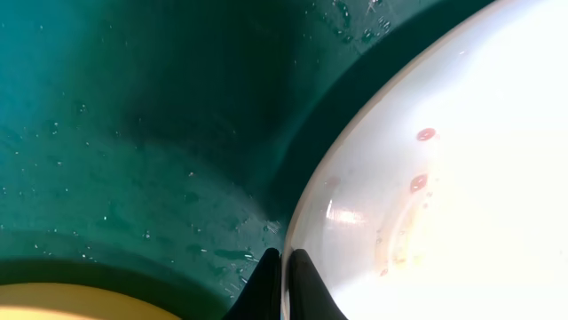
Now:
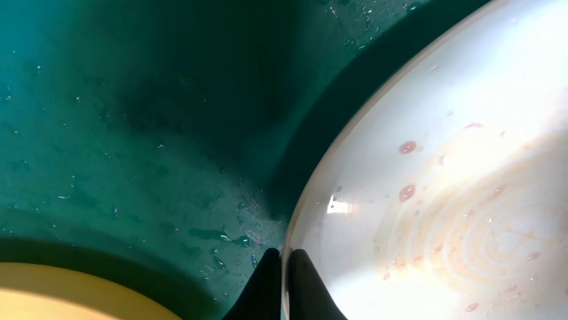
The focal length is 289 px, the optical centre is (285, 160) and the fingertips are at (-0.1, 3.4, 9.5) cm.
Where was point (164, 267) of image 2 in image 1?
[191, 285]
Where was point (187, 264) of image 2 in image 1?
[214, 283]
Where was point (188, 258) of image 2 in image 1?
[215, 277]
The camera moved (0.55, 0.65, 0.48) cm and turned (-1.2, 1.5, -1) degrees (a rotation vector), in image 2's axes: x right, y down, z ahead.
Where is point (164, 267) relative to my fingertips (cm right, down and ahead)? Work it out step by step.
Same point in image 1: (191, 285)
Lens distortion: small
Without the rotation = (191, 285) rotated by (1.2, -1.5, 1) degrees = (181, 277)
Shift in x = 181 - 164 = 17 px
Pixels from centre = 181 - 285 = -104 px
Depth = (focal length * move right - pixels from centre * move ahead) / shift = (289 * 0.55 - (-104) * 0.48) / 17 = (158.95 - (-49.92)) / 17 = 208.87 / 17 = 12.3 cm
Right of the camera = (x - centre x) * depth / focal length = (164 - 285) * 12.3 / 289 = -5.1 cm
Down from the camera = (y - centre y) * depth / focal length = (267 - 160) * 12.3 / 289 = 4.6 cm
Offset = (right, down, depth) - fingertips = (-5.1, 4.6, 12.3) - (-0.1, 3.4, 9.5) = (-5.0, 1.2, 2.8) cm
Would closing now pinch that exact spot? no
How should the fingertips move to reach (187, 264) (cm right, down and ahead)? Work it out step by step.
Same point in image 1: (214, 283)
Lens distortion: small
Without the rotation = (214, 283) rotated by (1.2, -1.5, 1) degrees = (204, 275)
Shift in x = 204 - 187 = 17 px
Pixels from centre = 204 - 285 = -81 px
Depth = (focal length * move right - pixels from centre * move ahead) / shift = (289 * 0.55 - (-81) * 0.48) / 17 = (158.95 - (-38.88)) / 17 = 197.83 / 17 = 11.6 cm
Right of the camera = (x - centre x) * depth / focal length = (187 - 285) * 11.6 / 289 = -3.9 cm
Down from the camera = (y - centre y) * depth / focal length = (264 - 160) * 11.6 / 289 = 4.2 cm
Offset = (right, down, depth) - fingertips = (-3.9, 4.2, 11.6) - (-0.1, 3.4, 9.5) = (-3.8, 0.8, 2.1) cm
Would closing now pinch that exact spot? maybe
